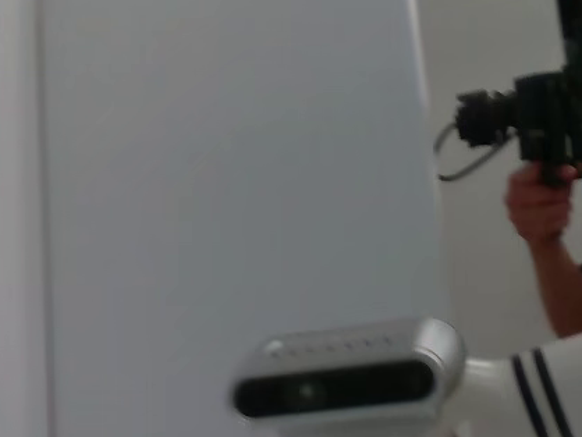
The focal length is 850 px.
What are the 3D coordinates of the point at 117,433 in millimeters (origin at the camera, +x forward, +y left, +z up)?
(789, 160, -200)

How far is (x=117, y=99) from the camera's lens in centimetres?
86.9

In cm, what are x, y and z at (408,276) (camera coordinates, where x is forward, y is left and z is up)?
(76.8, -10.7, -5.3)

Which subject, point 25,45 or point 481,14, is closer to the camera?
point 25,45

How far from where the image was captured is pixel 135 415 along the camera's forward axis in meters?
0.790

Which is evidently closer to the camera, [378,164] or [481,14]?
[378,164]

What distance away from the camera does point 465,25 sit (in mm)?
1839

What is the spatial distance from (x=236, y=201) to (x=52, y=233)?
188 mm

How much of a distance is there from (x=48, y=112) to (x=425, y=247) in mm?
407

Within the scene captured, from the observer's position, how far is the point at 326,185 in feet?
2.629

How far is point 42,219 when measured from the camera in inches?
33.87

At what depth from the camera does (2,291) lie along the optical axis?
77.7 cm

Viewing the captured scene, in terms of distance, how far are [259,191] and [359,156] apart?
101 millimetres

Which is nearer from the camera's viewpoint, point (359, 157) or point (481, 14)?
point (359, 157)

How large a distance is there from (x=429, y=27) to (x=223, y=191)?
45.77 inches

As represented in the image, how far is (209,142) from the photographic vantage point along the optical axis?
837mm

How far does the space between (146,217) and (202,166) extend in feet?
0.242

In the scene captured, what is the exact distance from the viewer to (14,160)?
0.840 meters

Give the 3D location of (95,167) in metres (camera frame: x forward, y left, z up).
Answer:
(0.858, 0.193, 0.050)

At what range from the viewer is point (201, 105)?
84.7cm

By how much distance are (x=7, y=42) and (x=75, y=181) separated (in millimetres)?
150
